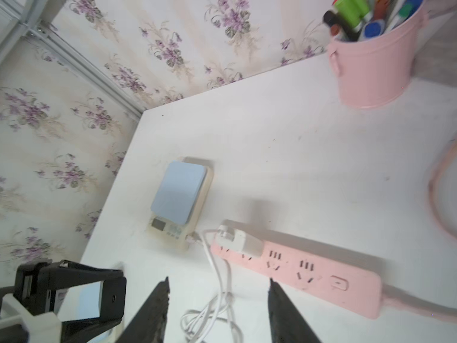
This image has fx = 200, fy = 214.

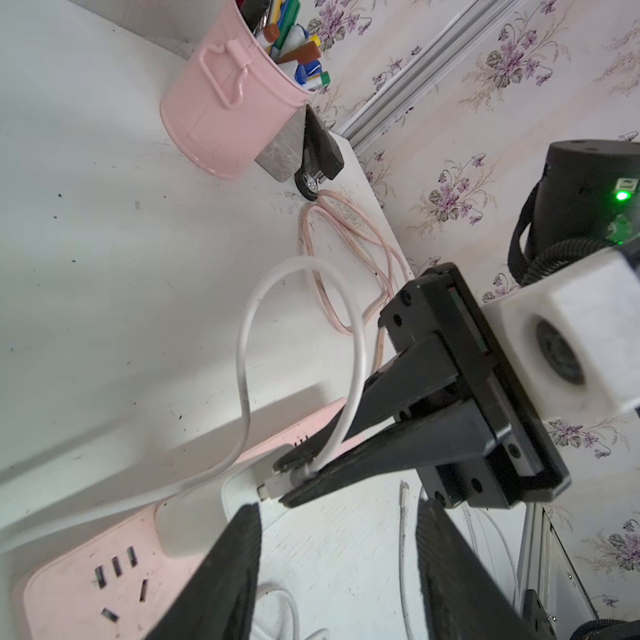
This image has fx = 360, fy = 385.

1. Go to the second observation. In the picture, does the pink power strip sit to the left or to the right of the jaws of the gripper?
left
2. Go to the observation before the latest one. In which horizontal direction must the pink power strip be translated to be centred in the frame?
left
